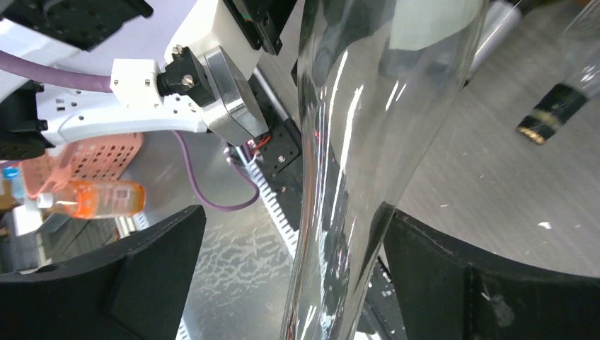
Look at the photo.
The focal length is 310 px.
the bottle at 90,200 width, estimated:
8.1 cm
viewer distance to the bottle at 90,200:
63.9 cm
